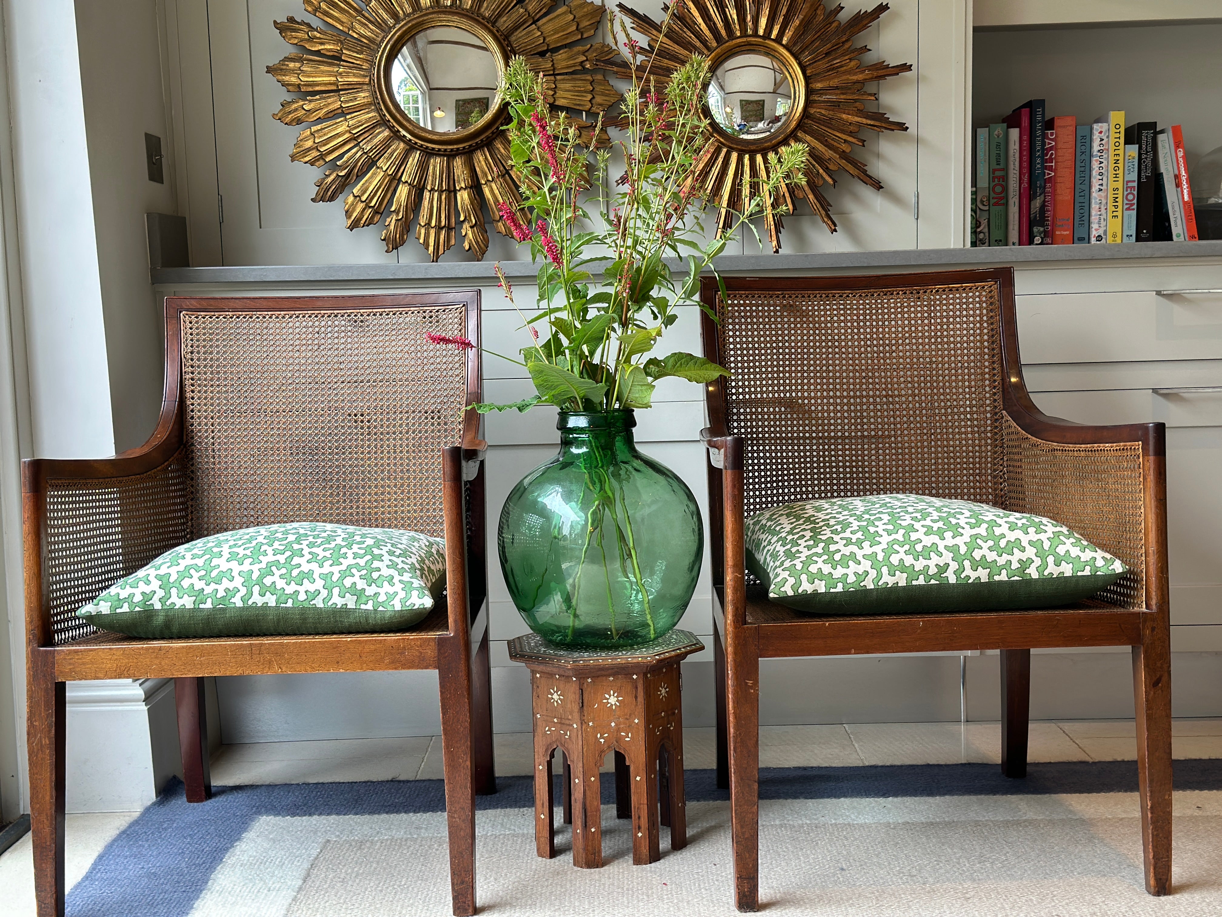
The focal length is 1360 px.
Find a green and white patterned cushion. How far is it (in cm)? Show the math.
Pixel: (918, 556)
Endpoints: (749, 549), (1123, 567)
Apparent span = √((1123 − 749)² + (567 − 549)²) = 374 px
Actual span ≈ 49.5 cm
Distance = focal length × actual span / apparent span = 1360 × 49.5 / 374 = 180.0 cm
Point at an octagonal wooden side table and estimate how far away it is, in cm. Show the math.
Pixel: (602, 727)
Endpoints: (600, 651), (632, 861)
Apparent span = √((632 − 600)² + (861 − 651)²) = 212 px
Actual span ≈ 29.9 cm
Distance = focal length × actual span / apparent span = 1360 × 29.9 / 212 = 191.8 cm
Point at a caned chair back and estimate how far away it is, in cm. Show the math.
Pixel: (323, 410)
Endpoints: (183, 429), (477, 385)
Apparent span = √((477 − 183)² + (429 − 385)²) = 297 px
Actual span ≈ 47.7 cm
Distance = focal length × actual span / apparent span = 1360 × 47.7 / 297 = 218.4 cm
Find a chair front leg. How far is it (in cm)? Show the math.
Pixel: (1155, 752)
Endpoints: (1153, 623), (1157, 894)
Apparent span = √((1157 − 1153)² + (894 − 623)²) = 271 px
Actual span ≈ 35.8 cm
Distance = focal length × actual span / apparent span = 1360 × 35.8 / 271 = 179.7 cm
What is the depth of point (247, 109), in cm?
254.9
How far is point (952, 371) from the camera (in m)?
2.220
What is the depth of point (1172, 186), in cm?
263.7
